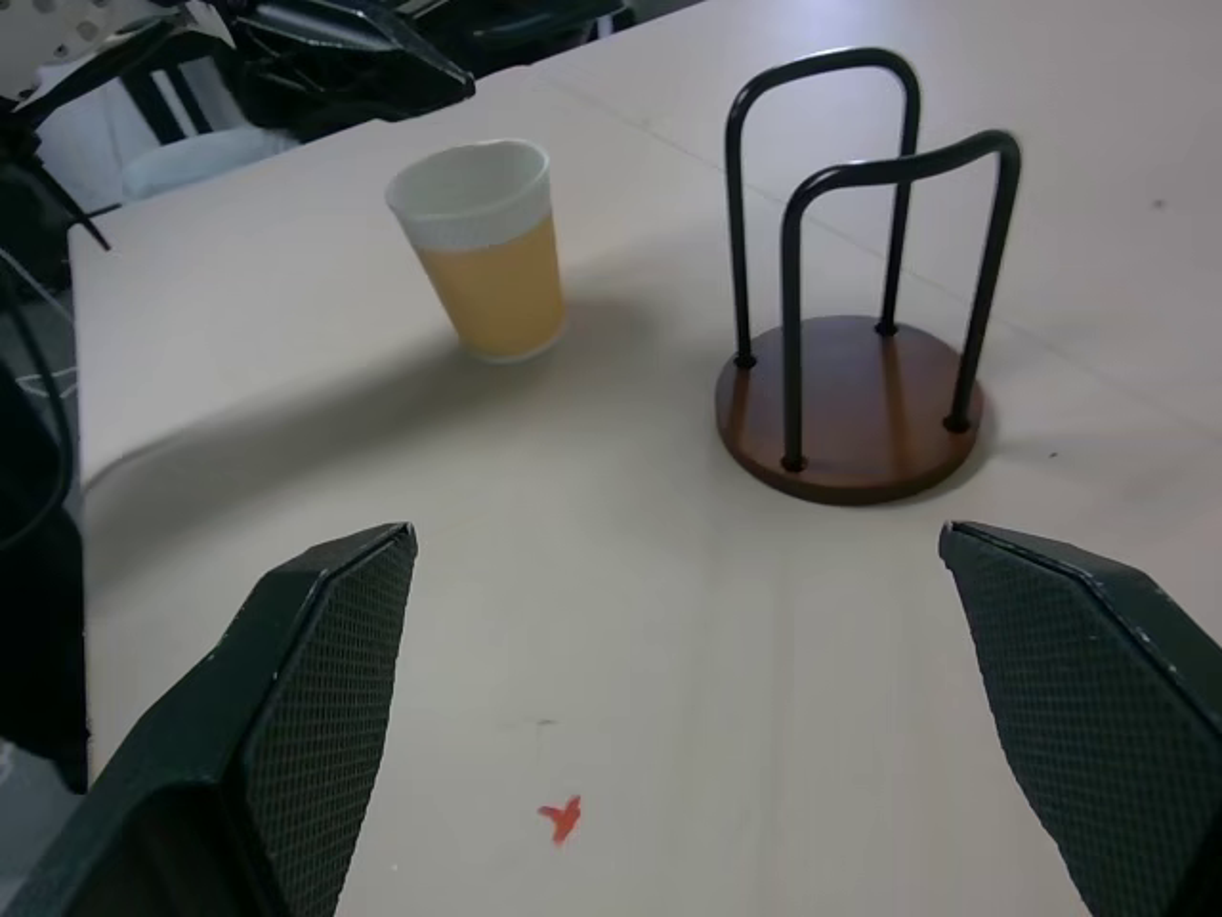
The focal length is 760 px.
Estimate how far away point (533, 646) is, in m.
0.25
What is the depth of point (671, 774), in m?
0.21
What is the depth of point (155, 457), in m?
0.37
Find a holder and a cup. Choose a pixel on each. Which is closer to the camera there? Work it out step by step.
Holder: at (854, 430), depth ≈ 28.6 cm
Cup: at (493, 243), depth ≈ 32.4 cm
Compare the depths: 28.6 < 32.4
Closer: holder
